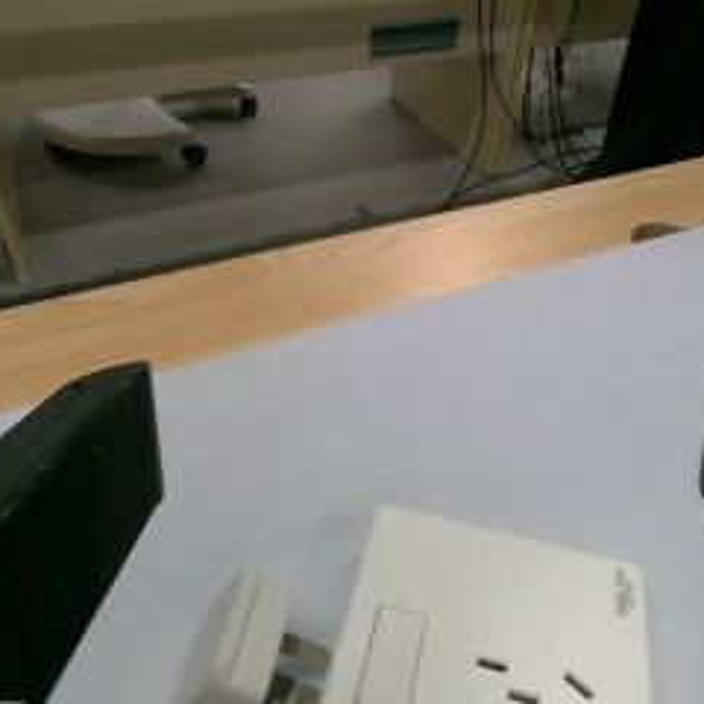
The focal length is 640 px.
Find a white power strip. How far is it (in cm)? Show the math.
Location: (494, 623)
Endpoints: (350, 605), (643, 605)
Size in the image = 643 - 350 = 293 px
Actual size ≈ 8.6 cm
Distance from the camera = focal length * actual size / size in the image = 640 * 8.6 / 293 = 18.8 cm
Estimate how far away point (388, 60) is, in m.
1.352
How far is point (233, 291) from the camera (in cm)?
35.4
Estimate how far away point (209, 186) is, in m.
1.621
